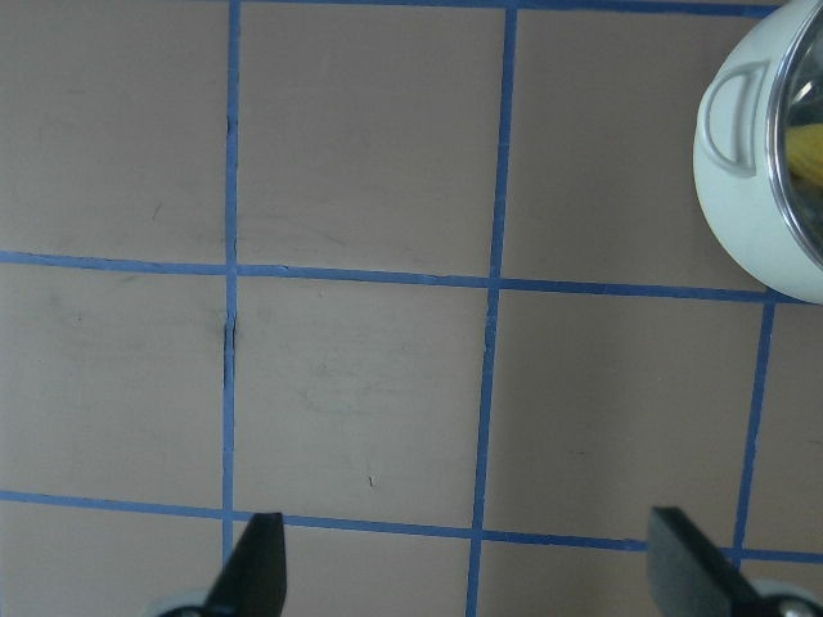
Relative to my fingertips, how far to the side is the pot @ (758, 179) (centimeters)? Leave out the unit. Positive means right.
21.8
Is the pot beyond where the jaws end up after a 16 centimetres advance along their pointing direction? Answer yes or no.
yes
Which direction, up or down in its own view, must the hand go to point right at the pot?
up
